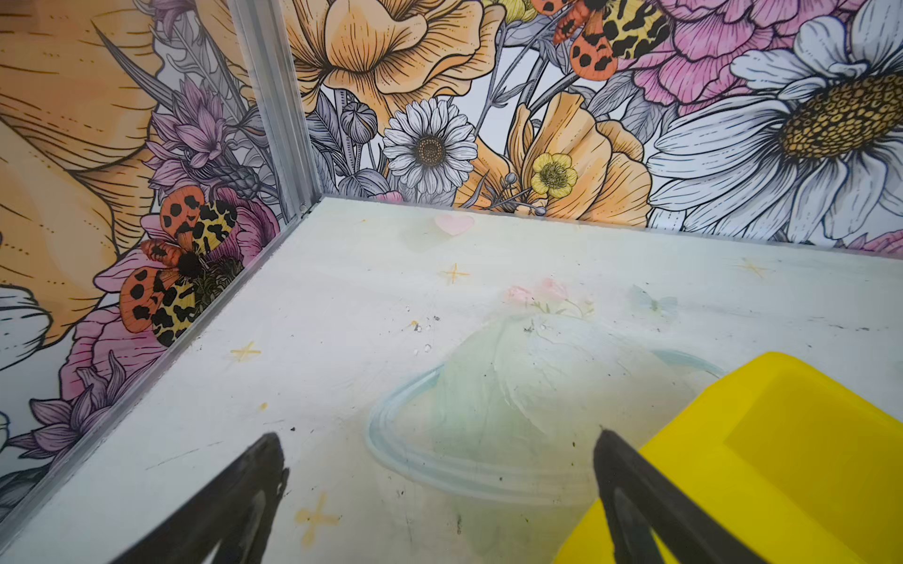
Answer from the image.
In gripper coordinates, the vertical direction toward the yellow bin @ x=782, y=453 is down.
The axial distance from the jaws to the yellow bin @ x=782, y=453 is 57 mm.
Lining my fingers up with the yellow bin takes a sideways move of 199 mm to the right.
